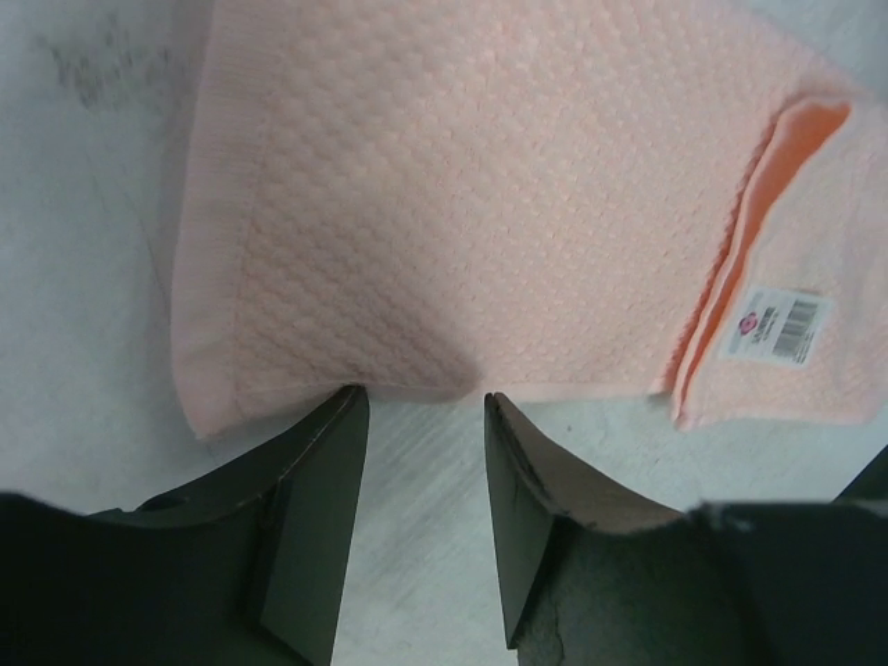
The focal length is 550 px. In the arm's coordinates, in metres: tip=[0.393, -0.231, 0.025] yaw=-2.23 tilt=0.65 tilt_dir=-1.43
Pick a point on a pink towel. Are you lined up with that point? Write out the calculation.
Pink towel: pixel (534, 200)
Spot straight below the gripper: (407, 384)
Offset right in the picture ≈ 0.040 m
Offset up in the picture ≈ 0.050 m
Picture right, in the arm's axes = (cos(yaw), sin(yaw)) = (cos(-2.23), sin(-2.23)) = (-0.612, -0.790)
Picture up, in the arm's axes = (-sin(yaw), cos(yaw)) = (0.790, -0.612)
Move = offset right · picture right + offset up · picture up = 0.040 · (-0.612, -0.790) + 0.050 · (0.790, -0.612) = (0.015, -0.062) m
Target = tip + move = (0.393, -0.231) + (0.015, -0.062) = (0.408, -0.293) m
Distance to move = √(0.015² + (-0.062)²) = 0.064 m
Lined up (within 0.02 m)? 0.064 ≥ 0.02, so no
